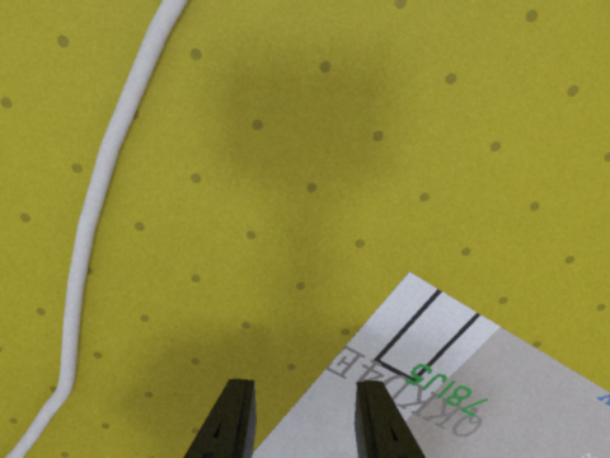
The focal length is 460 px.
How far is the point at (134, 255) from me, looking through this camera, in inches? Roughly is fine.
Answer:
Estimated at 5 in.
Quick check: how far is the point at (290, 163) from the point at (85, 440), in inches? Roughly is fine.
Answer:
It comes to 5 in.
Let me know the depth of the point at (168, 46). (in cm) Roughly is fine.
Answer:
Roughly 10 cm from the viewpoint.
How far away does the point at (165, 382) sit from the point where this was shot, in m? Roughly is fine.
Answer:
I'd say 0.14 m.
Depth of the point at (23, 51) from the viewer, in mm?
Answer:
I'd say 102 mm.
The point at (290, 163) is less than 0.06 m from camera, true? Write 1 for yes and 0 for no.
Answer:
0
